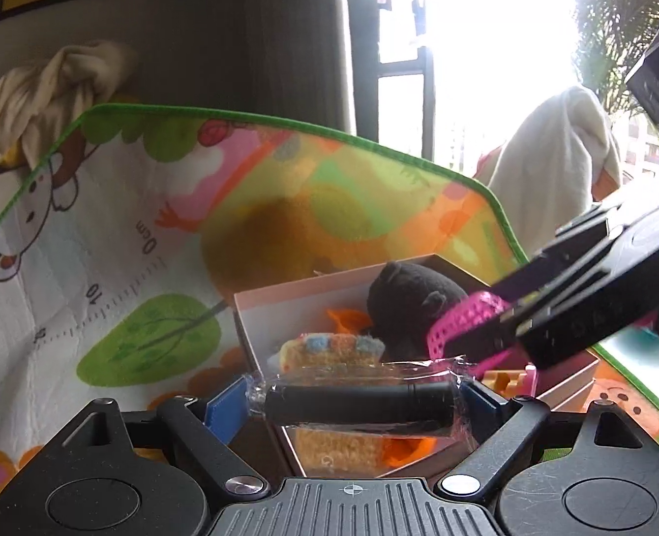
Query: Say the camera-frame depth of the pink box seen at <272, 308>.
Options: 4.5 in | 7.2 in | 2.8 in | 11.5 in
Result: 11.5 in
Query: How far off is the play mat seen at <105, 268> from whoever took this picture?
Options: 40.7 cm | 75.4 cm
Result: 40.7 cm
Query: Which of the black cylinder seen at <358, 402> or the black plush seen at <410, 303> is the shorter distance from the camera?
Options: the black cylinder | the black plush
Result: the black cylinder
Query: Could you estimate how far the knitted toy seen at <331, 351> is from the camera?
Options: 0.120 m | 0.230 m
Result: 0.230 m
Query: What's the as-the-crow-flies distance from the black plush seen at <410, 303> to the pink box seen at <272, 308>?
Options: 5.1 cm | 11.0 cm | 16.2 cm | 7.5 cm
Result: 11.0 cm
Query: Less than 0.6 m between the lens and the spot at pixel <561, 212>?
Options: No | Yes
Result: No
